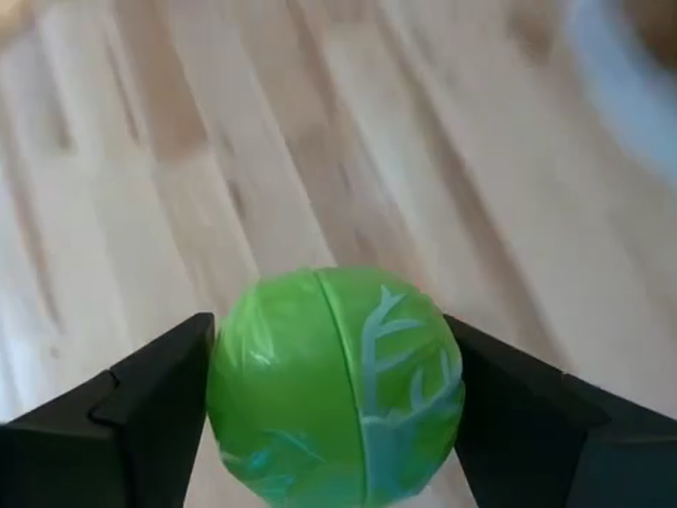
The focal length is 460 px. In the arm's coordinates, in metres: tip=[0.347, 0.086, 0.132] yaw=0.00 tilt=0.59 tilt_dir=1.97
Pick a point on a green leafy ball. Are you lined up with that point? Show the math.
Green leafy ball: at (336, 387)
Spot straight below the gripper: (330, 338)
Offset right in the image ≈ 0.007 m
Offset up in the image ≈ -0.009 m
Image right, in the arm's axes = (cos(yaw), sin(yaw)) = (cos(0.00), sin(0.00)) = (1.000, 0.000)
Image up, in the arm's axes = (-sin(yaw), cos(yaw)) = (0.000, 1.000)
Move = offset right × image right + offset up × image up = 0.007 × (1.000, 0.000) + (-0.009) × (0.000, 1.000) = (0.007, -0.009) m
Target = tip + move = (0.347, 0.086) + (0.007, -0.009) = (0.354, 0.077) m
Length of the move = √(0.007² + (-0.009)²) = 0.011 m
Lined up (within 0.02 m)? 0.011 < 0.02, so yes
